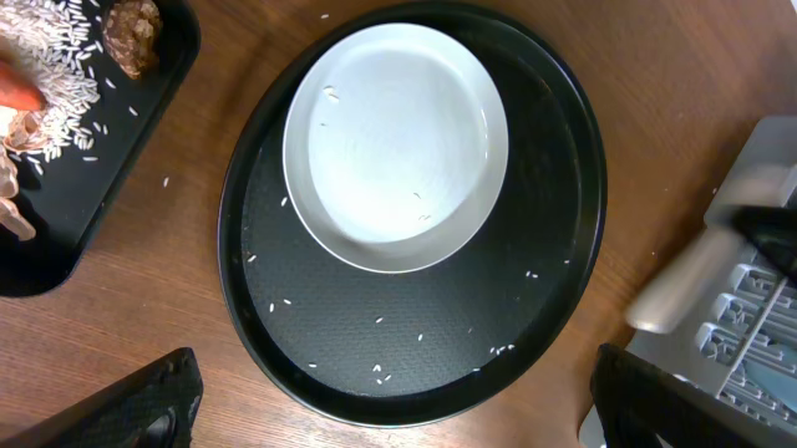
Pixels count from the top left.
The side offset from the fingertips to the black tray @ [471, 303] works out to 7 centimetres right.
To point straight at the carrot, the robot's hand shifts in its camera picture up.
In the left-right direction, the carrot is displaced from the claw by 21 centimetres left.
Along the tool axis, the black tray @ [471, 303] sits beyond the tool tip by 25 centimetres.
The remaining forward travel before the fingers are even with the carrot is 16 centimetres.
